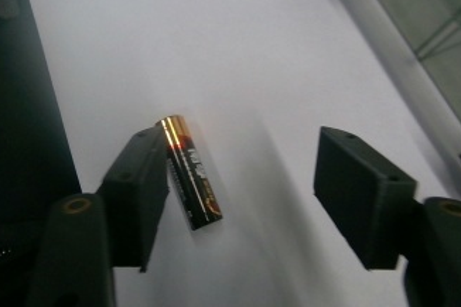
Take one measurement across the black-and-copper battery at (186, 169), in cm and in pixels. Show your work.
Actual size ≈ 4.8 cm
Edges: (167, 118), (207, 224)
Size in the image = sqrt((207 - 167)^2 + (224 - 118)^2) = 113 px
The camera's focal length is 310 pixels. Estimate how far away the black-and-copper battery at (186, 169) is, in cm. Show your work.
Depth = focal length * actual size / size in the image = 310 * 4.8 / 113 = 13.2 cm
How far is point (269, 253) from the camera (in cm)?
13.1
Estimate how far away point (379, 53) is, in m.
0.146
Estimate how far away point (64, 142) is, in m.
0.164
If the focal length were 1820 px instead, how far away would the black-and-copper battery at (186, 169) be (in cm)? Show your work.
Depth = focal length * actual size / size in the image = 1820 * 4.8 / 113 = 77.3 cm
